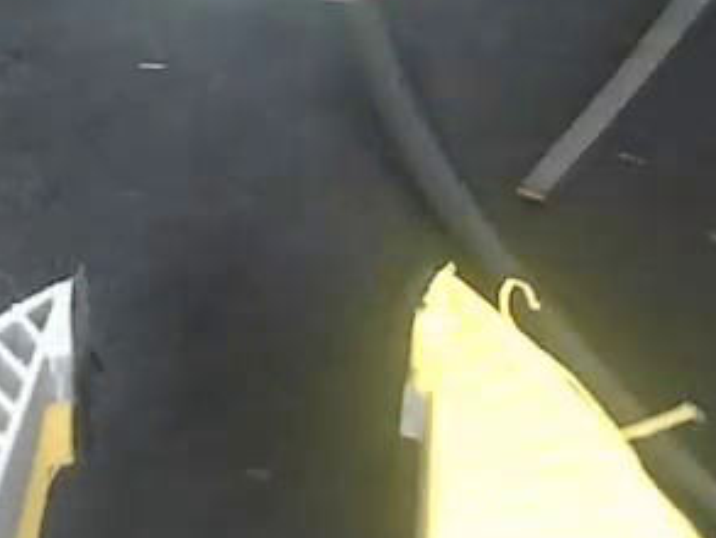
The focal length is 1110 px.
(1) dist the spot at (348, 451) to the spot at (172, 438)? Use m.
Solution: Approx. 0.025 m.
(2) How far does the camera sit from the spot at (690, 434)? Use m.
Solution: Approx. 0.174 m.
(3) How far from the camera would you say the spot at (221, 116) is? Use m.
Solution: Approx. 0.157 m.
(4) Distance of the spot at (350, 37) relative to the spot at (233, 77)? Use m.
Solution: Approx. 0.018 m.
